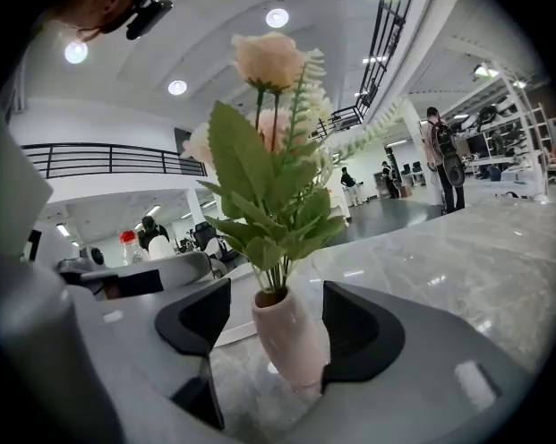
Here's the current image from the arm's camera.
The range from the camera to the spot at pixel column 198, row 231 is 2.63 metres.
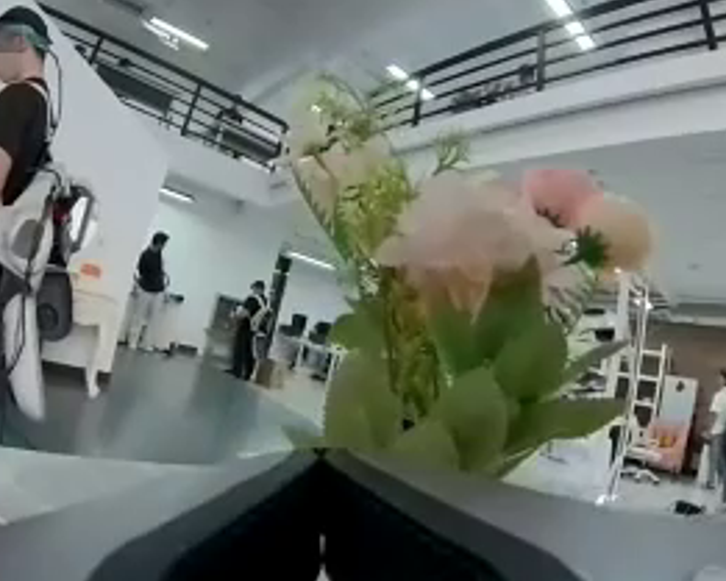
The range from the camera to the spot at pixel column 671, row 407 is 5.31 metres.
